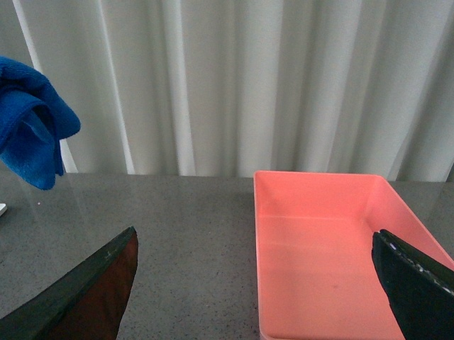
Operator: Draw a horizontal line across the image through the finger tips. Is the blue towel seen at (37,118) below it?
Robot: No
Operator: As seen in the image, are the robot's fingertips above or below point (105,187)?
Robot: Below
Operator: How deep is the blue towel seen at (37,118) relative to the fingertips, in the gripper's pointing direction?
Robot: Roughly 0.180 m
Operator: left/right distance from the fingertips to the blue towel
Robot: 0.189 m to the left
